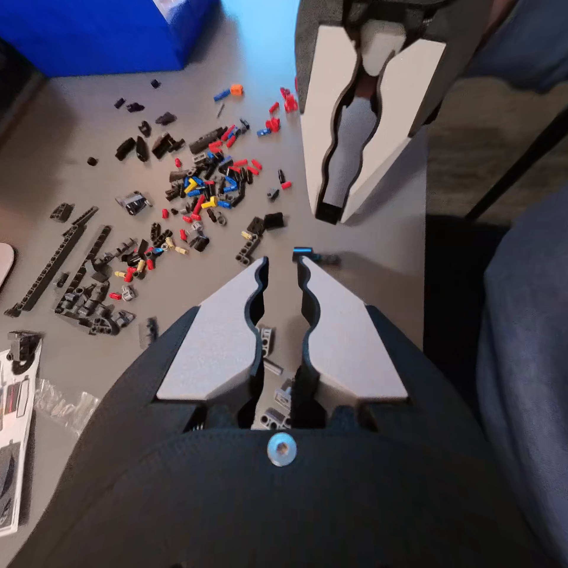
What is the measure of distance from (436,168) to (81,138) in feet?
4.179

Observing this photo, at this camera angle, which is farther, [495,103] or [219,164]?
[495,103]

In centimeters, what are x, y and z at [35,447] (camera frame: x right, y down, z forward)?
(-21.1, 13.9, 20.3)

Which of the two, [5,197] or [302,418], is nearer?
[302,418]

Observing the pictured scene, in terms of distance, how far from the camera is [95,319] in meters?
0.225

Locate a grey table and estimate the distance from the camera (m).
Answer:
(353, 276), 0.204 m

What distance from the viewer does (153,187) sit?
27.9 cm

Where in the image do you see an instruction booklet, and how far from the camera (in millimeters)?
[15, 430], 208 millimeters

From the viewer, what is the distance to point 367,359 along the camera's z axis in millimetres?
73

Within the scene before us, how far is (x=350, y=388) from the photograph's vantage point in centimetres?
6.4

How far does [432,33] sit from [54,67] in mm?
557

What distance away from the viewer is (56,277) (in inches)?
9.97

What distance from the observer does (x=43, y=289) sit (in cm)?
25.5

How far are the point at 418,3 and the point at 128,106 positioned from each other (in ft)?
1.200

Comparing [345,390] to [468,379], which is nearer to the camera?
[345,390]

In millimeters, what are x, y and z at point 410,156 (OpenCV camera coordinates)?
(124, -125, 233)

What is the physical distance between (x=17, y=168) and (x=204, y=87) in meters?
0.286

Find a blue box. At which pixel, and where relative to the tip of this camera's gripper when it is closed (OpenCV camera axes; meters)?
(92, 33), offset (-0.254, -0.317, 0.165)

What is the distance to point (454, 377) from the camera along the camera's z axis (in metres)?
0.232

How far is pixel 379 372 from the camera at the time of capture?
6.9 cm
